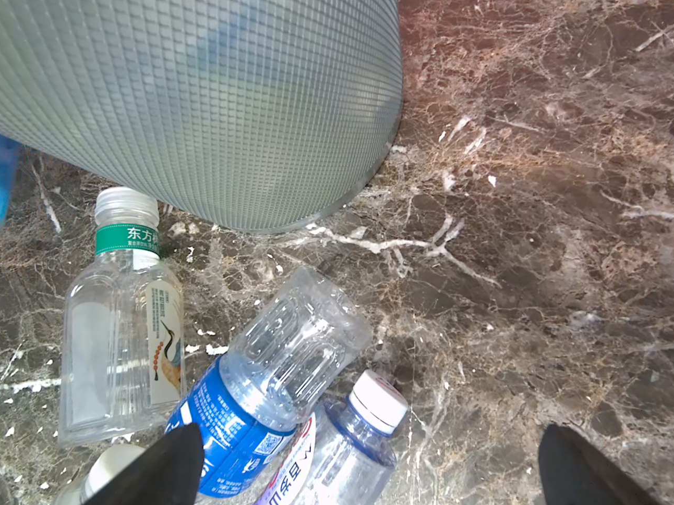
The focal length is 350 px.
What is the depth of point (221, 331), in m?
0.268
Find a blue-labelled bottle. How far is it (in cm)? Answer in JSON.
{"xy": [255, 394], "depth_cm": 18.8}
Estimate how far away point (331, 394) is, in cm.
24.0
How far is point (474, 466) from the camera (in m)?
0.214
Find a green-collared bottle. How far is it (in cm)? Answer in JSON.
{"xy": [123, 346], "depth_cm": 21.9}
